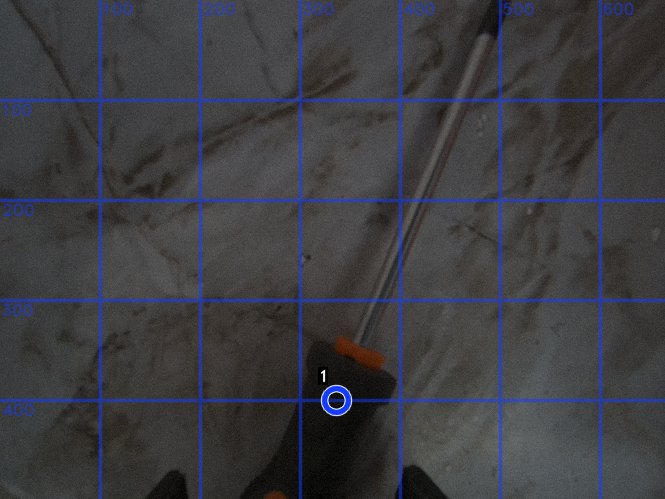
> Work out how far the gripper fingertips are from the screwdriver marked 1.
Close to 3cm.
